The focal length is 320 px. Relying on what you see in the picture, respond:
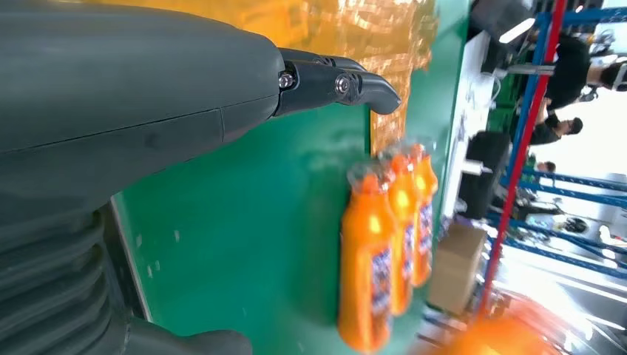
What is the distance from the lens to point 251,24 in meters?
0.261

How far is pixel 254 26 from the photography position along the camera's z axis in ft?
0.867

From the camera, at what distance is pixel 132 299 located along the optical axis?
24.1cm

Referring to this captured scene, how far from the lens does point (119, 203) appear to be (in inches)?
8.45
